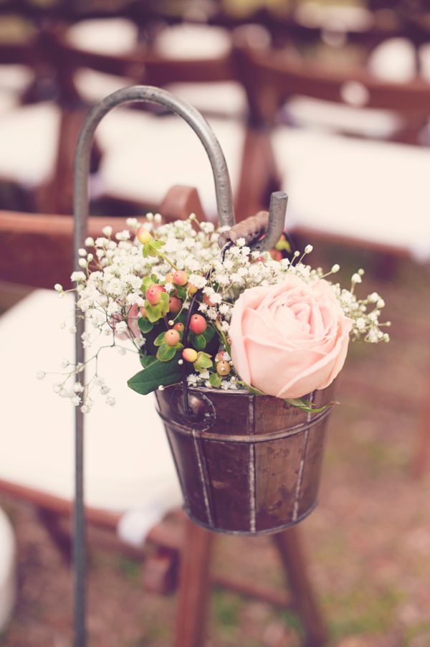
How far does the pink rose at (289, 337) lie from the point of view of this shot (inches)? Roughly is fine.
26
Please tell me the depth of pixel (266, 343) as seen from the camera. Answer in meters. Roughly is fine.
0.66
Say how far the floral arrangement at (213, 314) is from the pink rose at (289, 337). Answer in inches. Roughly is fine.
2
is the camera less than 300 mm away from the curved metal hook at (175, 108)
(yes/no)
no
